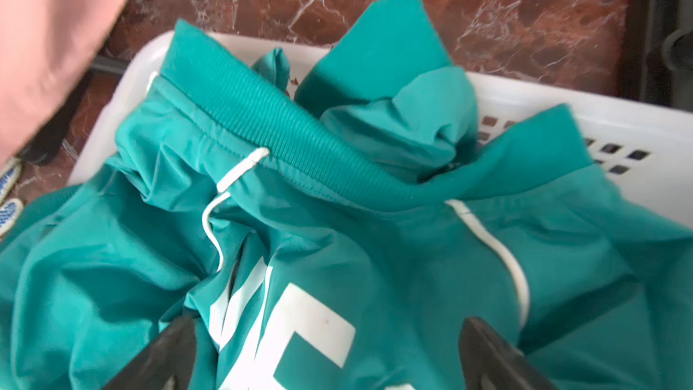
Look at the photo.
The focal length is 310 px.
1. Which is closer to your fingertips, the white drawcord at (x=460, y=207) or the white basket at (x=656, y=154)?
a) the white drawcord b) the white basket
a) the white drawcord
